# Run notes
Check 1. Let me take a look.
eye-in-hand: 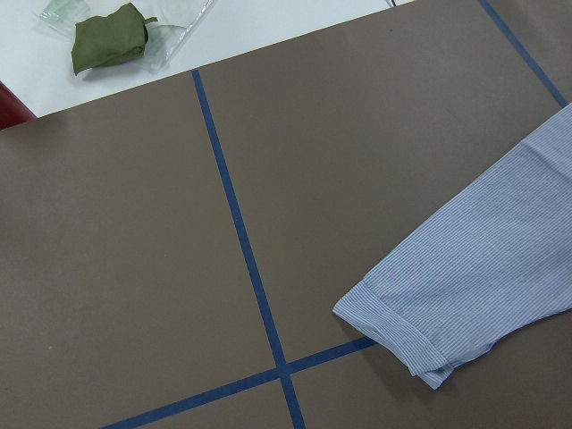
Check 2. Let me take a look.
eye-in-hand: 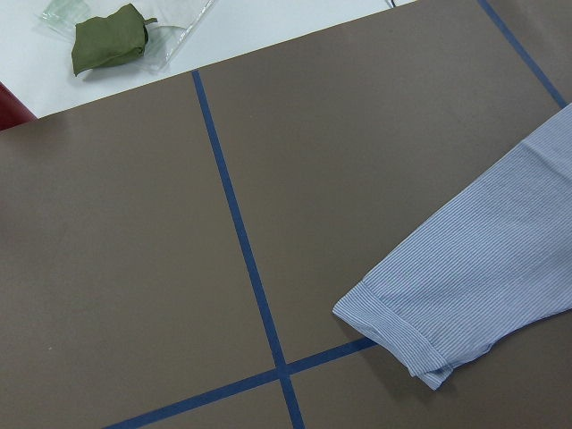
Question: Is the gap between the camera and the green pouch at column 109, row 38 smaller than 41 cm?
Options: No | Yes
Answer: No

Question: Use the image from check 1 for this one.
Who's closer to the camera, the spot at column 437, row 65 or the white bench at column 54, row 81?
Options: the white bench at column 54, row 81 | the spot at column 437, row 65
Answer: the spot at column 437, row 65

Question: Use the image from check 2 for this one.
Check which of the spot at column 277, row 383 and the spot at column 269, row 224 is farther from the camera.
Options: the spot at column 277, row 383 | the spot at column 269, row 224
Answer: the spot at column 269, row 224

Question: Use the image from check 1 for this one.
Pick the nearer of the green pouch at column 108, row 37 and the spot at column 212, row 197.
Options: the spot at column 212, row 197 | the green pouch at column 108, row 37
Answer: the spot at column 212, row 197

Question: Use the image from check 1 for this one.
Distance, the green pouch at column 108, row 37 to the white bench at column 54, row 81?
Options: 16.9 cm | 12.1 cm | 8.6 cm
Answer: 12.1 cm

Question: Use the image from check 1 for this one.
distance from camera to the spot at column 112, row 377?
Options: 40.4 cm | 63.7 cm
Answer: 40.4 cm

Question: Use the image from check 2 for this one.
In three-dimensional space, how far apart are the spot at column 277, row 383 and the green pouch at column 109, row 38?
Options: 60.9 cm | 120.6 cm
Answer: 60.9 cm

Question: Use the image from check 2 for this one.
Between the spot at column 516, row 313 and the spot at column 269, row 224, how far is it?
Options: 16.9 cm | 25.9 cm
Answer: 25.9 cm

